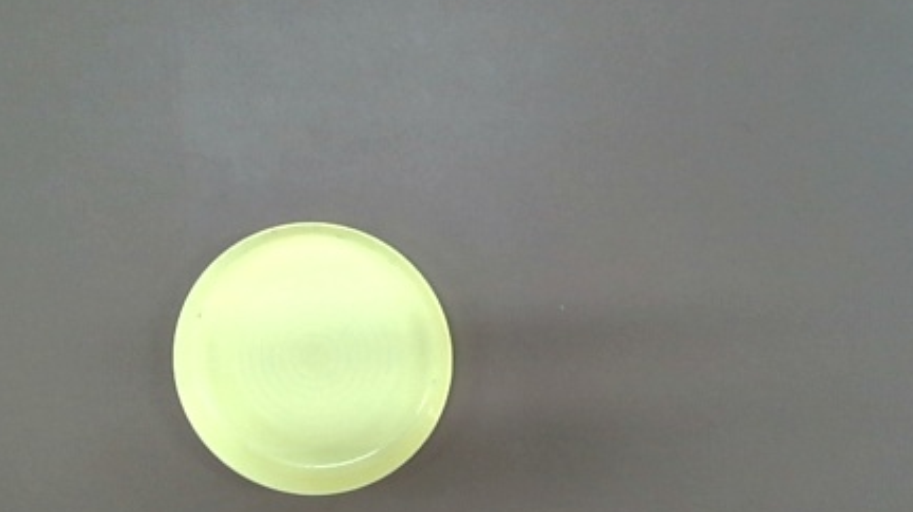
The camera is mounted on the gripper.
**Question:** Could a parallel gripper set to 420 millimetres close around the yellow plate?
**Answer:** Yep.

**Question:** From this vantage point, how far off is the yellow plate?
**Answer:** 560 millimetres.

